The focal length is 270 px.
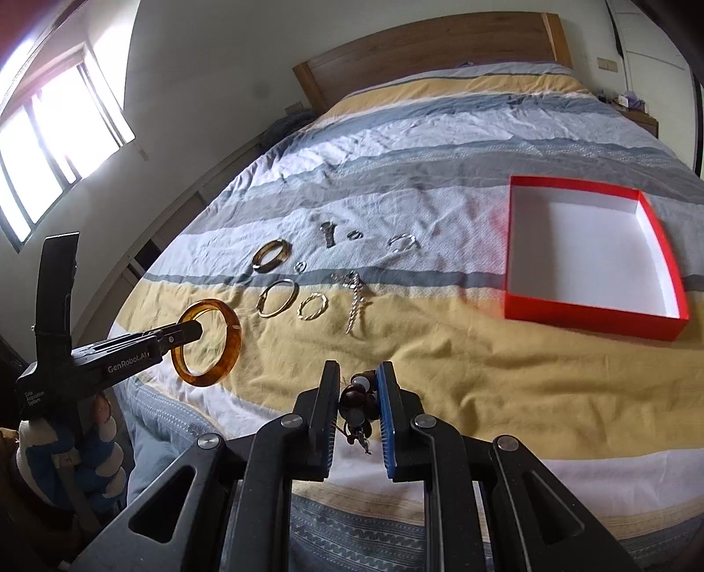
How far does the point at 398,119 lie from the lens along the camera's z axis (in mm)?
839

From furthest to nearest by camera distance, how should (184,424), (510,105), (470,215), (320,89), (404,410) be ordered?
(320,89) → (510,105) → (470,215) → (184,424) → (404,410)

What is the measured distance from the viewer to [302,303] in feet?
1.106

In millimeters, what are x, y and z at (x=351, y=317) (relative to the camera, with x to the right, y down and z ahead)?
(-7, 19, 292)

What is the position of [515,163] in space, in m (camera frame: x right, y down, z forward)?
(0.281, -0.246, 0.384)

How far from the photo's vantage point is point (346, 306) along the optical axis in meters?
0.307

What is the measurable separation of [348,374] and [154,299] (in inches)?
24.18

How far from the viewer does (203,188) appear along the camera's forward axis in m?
1.453

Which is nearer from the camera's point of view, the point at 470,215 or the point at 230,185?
the point at 470,215

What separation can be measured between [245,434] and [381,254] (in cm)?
26.6

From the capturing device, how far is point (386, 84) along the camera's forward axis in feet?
3.782

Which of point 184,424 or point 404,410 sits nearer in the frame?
point 404,410

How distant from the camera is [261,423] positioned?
0.793 ft

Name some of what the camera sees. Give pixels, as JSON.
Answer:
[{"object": "brown bead bracelet", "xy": [354, 396]}]

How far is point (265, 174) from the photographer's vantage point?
944 mm

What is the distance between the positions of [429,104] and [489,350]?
42.85 inches

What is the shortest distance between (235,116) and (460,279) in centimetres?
207.3

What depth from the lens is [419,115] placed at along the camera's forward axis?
0.803 metres
